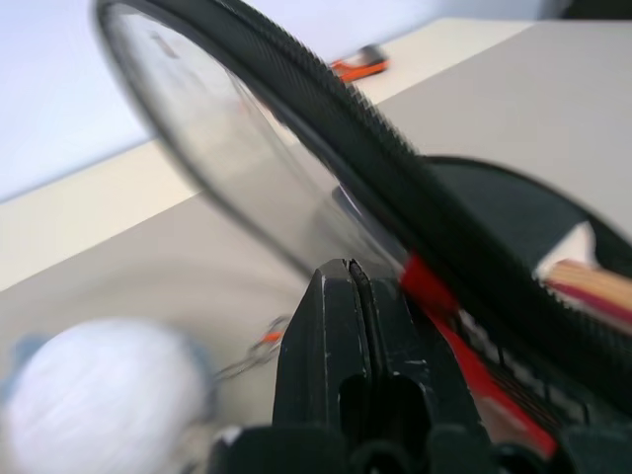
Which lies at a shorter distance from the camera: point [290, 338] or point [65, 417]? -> point [290, 338]
